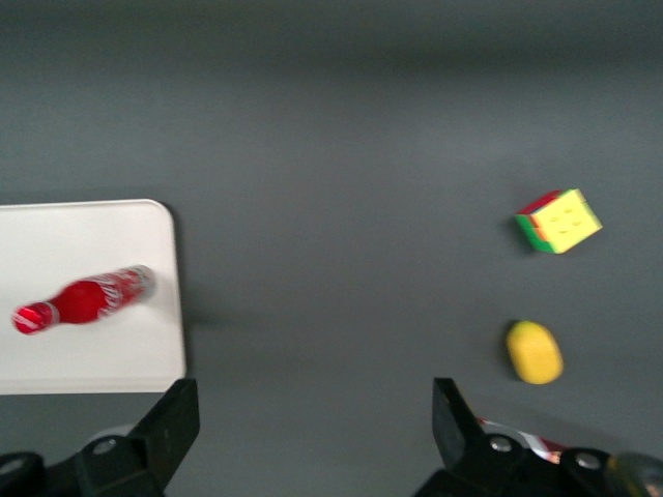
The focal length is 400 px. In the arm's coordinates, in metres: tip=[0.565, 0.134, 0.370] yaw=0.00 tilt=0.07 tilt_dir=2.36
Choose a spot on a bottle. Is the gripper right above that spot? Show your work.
Bottle: at (90, 299)
Spot straight below the gripper: (344, 265)
Error right in the picture ≈ -0.269 m
Error up in the picture ≈ -0.020 m
Picture right, in the arm's axes = (cos(yaw), sin(yaw)) = (cos(0.00), sin(0.00)) = (1.000, 0.000)
Picture up, in the arm's axes = (-sin(yaw), cos(yaw)) = (0.000, 1.000)
Move = error right × picture right + error up × picture up = -0.269 × (1.000, 0.000) + (-0.020) × (0.000, 1.000) = (-0.269, -0.020) m
Goal = tip + move = (0.565, 0.134) + (-0.269, -0.020) = (0.296, 0.114) m
Distance to move = √((-0.269)² + (-0.020)²) = 0.270 m
Lined up (within 0.02 m)? 0.270 ≥ 0.02, so no
